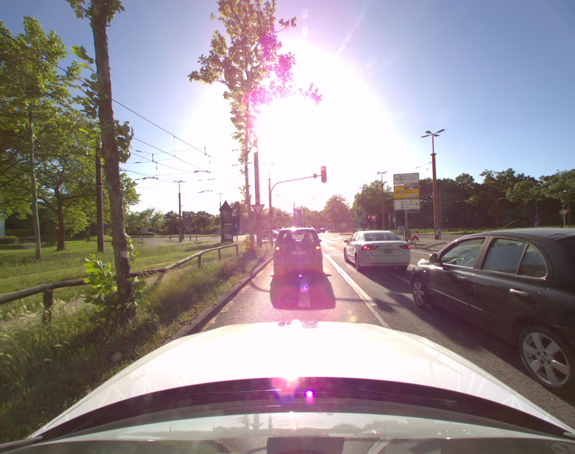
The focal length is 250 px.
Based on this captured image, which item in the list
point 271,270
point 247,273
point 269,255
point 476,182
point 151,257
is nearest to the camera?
point 247,273

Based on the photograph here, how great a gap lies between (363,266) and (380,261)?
34.0 inches

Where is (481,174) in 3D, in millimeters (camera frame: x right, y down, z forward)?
(50525, -13528, 62333)

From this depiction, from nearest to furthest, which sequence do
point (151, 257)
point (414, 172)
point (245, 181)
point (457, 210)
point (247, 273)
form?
point (247, 273)
point (245, 181)
point (151, 257)
point (414, 172)
point (457, 210)

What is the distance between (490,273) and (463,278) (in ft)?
1.60

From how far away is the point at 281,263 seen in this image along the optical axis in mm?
8115

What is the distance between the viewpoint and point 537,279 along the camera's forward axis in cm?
246

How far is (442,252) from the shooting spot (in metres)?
4.12

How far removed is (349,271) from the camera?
28.8 ft

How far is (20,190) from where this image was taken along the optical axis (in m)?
25.1

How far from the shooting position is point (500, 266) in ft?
10.2

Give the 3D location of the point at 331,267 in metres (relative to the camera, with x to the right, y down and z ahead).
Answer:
(1.78, 1.60, 9.78)

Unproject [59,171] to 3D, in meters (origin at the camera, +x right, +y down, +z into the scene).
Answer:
(-26.56, -6.42, 29.45)

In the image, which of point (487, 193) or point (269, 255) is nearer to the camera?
point (269, 255)

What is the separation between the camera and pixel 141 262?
40.2 ft

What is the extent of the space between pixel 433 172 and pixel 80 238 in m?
65.2

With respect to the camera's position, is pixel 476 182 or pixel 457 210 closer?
pixel 457 210

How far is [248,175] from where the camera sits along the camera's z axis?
12.7 meters

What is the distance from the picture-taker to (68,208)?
31422mm

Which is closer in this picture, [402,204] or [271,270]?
[271,270]

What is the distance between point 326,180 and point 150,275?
45.7ft

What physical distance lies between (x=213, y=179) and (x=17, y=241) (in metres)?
39.0

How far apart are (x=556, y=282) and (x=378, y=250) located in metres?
5.93
